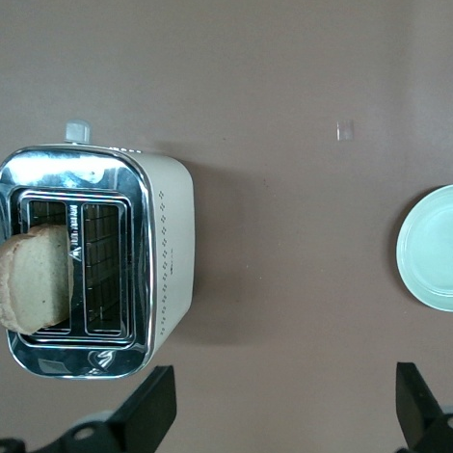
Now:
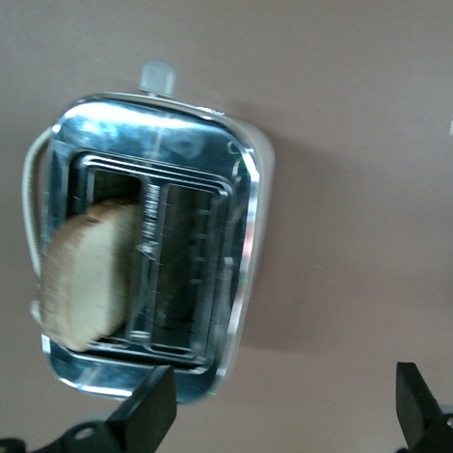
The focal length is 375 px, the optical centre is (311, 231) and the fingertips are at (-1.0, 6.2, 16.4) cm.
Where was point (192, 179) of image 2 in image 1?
[100, 198]
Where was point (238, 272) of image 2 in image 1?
[145, 264]
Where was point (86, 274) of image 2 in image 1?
[28, 275]
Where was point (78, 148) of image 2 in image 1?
[15, 187]
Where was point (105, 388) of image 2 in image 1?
[58, 370]
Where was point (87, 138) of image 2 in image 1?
[21, 178]
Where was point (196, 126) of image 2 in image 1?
[97, 159]
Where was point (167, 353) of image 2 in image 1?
[102, 335]
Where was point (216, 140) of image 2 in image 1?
[112, 167]
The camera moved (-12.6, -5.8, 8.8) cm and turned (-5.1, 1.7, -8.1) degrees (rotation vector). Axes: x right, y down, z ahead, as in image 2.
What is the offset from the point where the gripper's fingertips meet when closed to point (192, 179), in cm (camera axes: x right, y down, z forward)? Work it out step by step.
Same point in image 1: (100, 198)
Lens distortion: small
Corrected for the turn = (100, 198) rotated by (5.1, -1.7, 8.1) degrees = (91, 132)
Shift in x = 91 − 192 = -101 px
Pixels from centre = 91 − 311 = -220 px
Depth = (focal length × move right − pixels from centre × move ahead) / shift = (375 × (-12.6) − (-220) × 8.8) / (-101) = (-4725 − (-1936)) / (-101) = -2789 / (-101) = 27.6 cm
Right of the camera = (x − centre x) × depth / focal length = (192 − 311) × 27.6 / 375 = -8.8 cm
Down from the camera = (y − centre y) × depth / focal length = (179 − 231) × 27.6 / 375 = -3.8 cm
Offset = (right, down, depth) − fingertips = (-8.8, -3.8, 27.6) − (-1.0, 6.2, 16.4) = (-7.8, -10.0, 11.2) cm
Between the fingers? no
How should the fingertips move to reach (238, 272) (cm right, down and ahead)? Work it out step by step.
Same point in image 1: (145, 264)
Lens distortion: small
Corrected for the turn = (145, 264) rotated by (5.1, -1.7, 8.1) degrees = (131, 206)
Shift in x = 131 − 238 = -107 px
Pixels from centre = 131 − 311 = -180 px
Depth = (focal length × move right − pixels from centre × move ahead) / shift = (375 × (-12.6) − (-180) × 8.8) / (-107) = (-4725 − (-1584)) / (-107) = -3141 / (-107) = 29.4 cm
Right of the camera = (x − centre x) × depth / focal length = (238 − 311) × 29.4 / 375 = -5.7 cm
Down from the camera = (y − centre y) × depth / focal length = (272 − 231) × 29.4 / 375 = 3.2 cm
Offset = (right, down, depth) − fingertips = (-5.7, 3.2, 29.4) − (-1.0, 6.2, 16.4) = (-4.7, -3.0, 13.0) cm
Between the fingers? no
